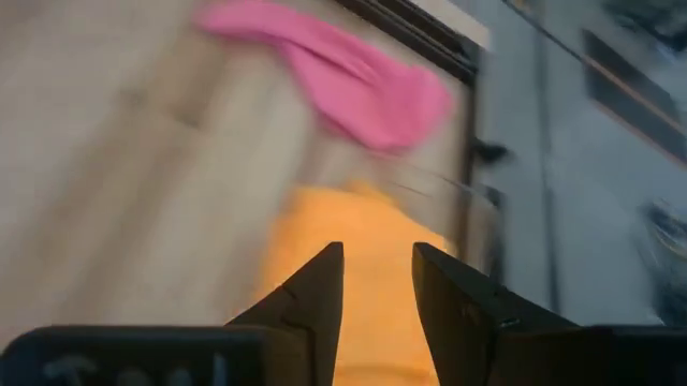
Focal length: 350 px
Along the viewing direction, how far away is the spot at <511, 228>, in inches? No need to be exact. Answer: 72 inches.
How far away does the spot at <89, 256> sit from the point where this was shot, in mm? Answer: 272 millimetres.
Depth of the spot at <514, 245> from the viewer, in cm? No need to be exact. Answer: 179 centimetres.
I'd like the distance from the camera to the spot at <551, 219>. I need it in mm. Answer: 2004 millimetres.
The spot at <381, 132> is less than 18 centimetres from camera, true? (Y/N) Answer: N.
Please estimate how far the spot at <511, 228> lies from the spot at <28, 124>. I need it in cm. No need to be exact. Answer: 192 centimetres.
